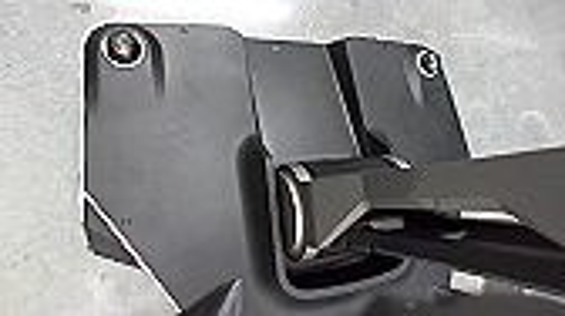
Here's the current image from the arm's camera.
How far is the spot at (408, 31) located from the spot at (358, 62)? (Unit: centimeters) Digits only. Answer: 57.4
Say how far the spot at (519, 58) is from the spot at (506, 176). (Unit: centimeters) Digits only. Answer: 132.5
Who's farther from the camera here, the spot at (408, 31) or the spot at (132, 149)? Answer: spot at (408, 31)
